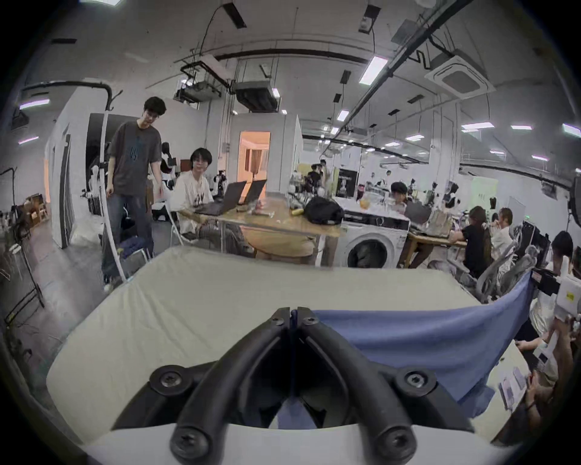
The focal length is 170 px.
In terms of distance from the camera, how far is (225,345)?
441mm

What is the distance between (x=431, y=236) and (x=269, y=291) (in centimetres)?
146.2

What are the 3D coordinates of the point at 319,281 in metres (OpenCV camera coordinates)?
(0.148, 0.251, 0.868)

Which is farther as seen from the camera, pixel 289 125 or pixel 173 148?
pixel 289 125

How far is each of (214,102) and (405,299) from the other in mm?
6581

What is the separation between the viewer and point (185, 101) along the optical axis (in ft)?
11.916

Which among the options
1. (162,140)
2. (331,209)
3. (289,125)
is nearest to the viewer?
(331,209)

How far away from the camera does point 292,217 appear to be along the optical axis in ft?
4.212

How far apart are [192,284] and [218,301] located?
176 mm

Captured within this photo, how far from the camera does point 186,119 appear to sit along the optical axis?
148.85 inches

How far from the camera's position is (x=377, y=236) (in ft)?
3.925

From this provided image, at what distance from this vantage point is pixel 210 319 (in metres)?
0.531

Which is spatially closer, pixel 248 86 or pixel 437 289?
pixel 437 289

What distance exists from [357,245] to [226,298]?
0.994 metres

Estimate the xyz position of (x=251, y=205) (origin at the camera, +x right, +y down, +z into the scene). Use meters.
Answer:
(-0.303, -0.216, 1.303)

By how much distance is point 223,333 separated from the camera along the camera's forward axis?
48.5cm

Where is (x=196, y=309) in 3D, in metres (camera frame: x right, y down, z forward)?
(-0.362, 0.293, 0.553)

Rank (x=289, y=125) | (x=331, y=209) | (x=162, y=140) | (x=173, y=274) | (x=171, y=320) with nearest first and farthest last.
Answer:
(x=171, y=320)
(x=173, y=274)
(x=331, y=209)
(x=162, y=140)
(x=289, y=125)

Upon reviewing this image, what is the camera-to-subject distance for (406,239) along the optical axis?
1265 mm

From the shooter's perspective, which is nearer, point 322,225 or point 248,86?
point 322,225

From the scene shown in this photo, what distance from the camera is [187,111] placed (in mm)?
3730

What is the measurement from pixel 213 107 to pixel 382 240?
6.105 meters

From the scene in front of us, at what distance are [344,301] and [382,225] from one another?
737 millimetres
